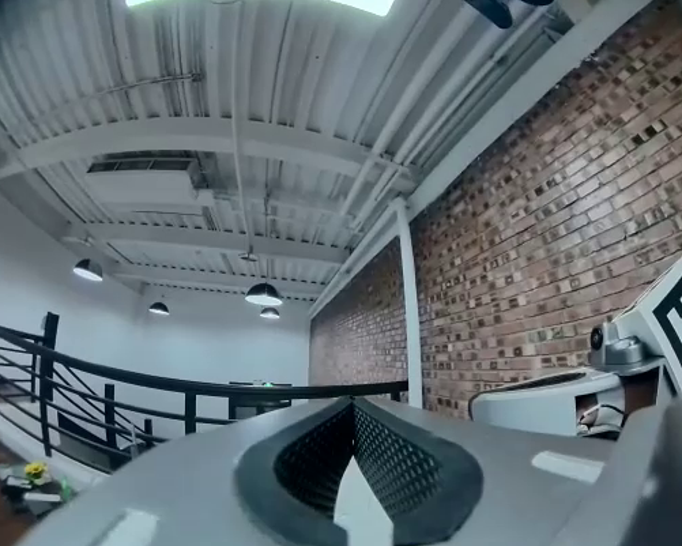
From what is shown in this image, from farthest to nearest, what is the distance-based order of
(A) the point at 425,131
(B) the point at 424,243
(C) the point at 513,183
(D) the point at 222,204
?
(D) the point at 222,204
(B) the point at 424,243
(A) the point at 425,131
(C) the point at 513,183

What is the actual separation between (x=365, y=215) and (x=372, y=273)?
0.764 m

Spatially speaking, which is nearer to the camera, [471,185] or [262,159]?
[471,185]

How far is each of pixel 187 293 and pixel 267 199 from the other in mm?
5224

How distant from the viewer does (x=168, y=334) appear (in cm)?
487.3

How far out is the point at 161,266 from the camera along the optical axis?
426.8 centimetres

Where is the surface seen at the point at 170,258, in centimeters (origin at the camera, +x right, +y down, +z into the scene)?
(-380.2, -43.2, 394.2)

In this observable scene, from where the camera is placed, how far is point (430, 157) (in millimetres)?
1878

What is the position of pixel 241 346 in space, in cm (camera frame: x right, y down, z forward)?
(-298.5, 212.3, 556.0)

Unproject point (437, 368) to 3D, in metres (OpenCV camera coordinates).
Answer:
(0.677, 0.658, 1.249)

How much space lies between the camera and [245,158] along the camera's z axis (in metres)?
1.970

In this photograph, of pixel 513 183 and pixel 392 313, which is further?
pixel 392 313

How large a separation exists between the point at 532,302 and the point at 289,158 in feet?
6.422

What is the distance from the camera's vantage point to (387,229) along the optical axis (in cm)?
230.7

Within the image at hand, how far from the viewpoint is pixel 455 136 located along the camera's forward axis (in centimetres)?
156.5

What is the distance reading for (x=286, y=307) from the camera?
6.402 meters

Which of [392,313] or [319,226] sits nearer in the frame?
[392,313]

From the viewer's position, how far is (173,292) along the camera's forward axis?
532.1 centimetres

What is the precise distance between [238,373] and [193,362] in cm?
136.4

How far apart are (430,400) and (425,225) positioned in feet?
4.643

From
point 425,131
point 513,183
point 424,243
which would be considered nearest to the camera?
point 513,183

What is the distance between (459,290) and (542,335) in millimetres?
595

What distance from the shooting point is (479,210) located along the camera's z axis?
1.138 m
